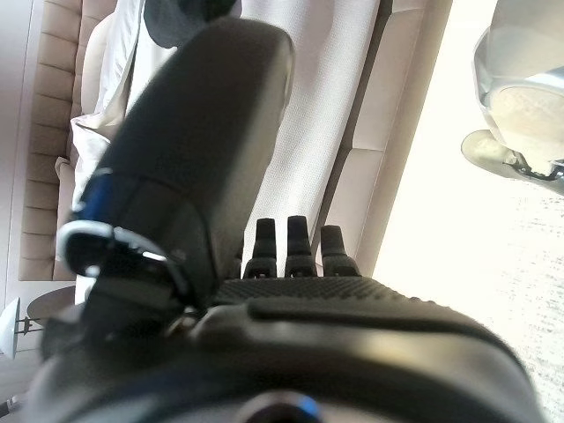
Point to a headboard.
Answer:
(53,106)

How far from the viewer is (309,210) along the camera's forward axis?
47.1 centimetres

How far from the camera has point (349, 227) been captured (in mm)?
487
